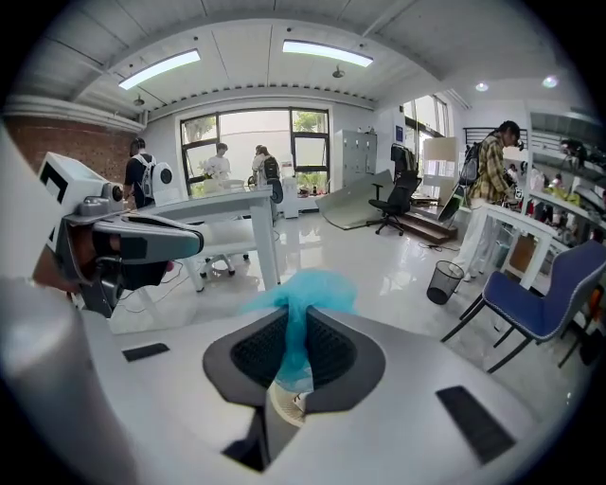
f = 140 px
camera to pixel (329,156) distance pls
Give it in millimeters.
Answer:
3277 millimeters
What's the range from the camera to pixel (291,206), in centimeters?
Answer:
296.3 centimeters
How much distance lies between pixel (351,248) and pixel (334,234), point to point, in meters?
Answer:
0.479 meters
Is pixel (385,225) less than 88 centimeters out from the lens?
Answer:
no
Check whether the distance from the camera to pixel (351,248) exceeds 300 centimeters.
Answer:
no
